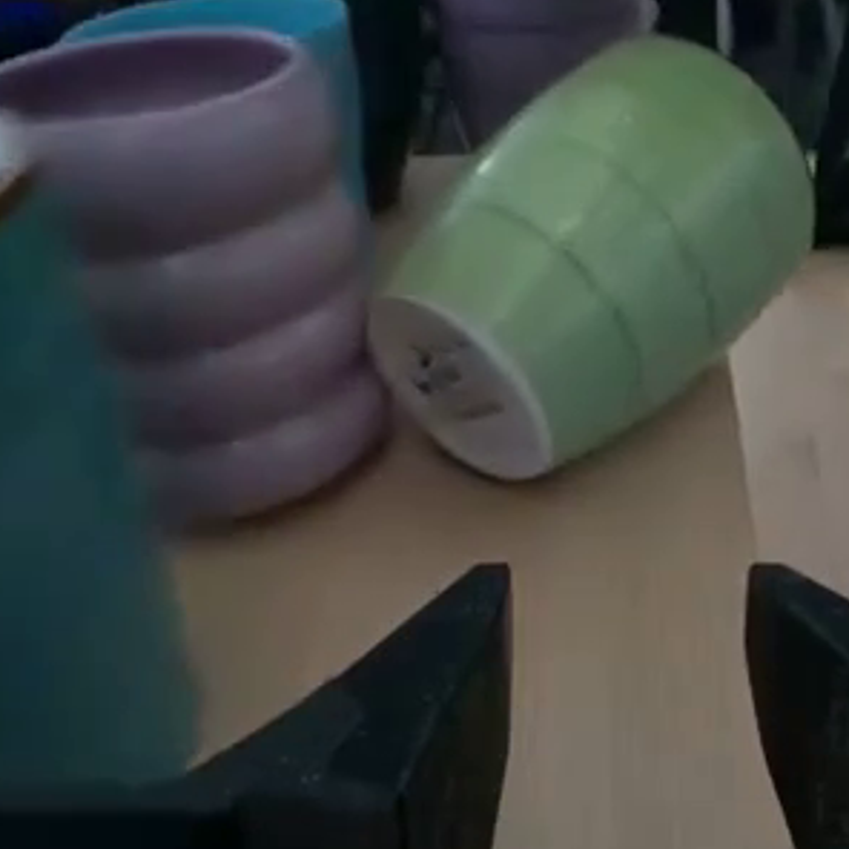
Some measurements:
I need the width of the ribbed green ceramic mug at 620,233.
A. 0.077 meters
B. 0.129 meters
A
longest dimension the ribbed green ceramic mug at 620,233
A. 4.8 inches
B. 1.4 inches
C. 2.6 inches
A
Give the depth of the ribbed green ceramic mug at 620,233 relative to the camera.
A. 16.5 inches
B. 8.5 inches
B
